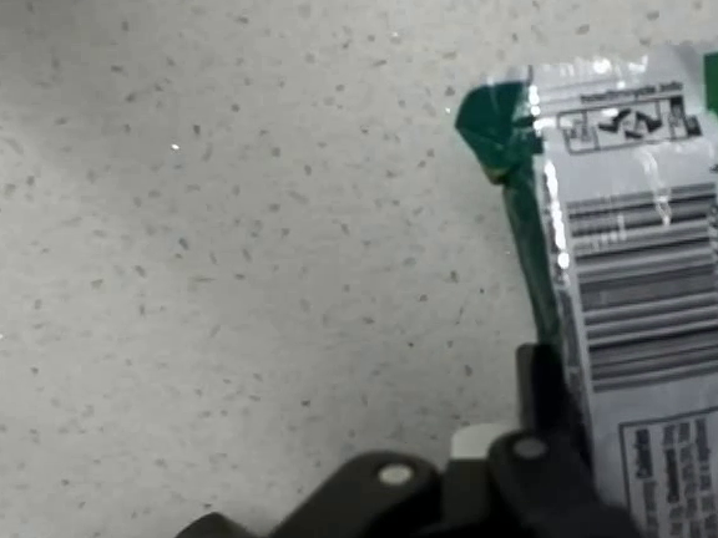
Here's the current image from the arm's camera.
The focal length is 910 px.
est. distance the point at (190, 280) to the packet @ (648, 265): 6.1 inches
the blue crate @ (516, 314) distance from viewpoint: no blue crate in this image
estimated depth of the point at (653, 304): 5.6 inches
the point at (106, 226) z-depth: 10.6 inches
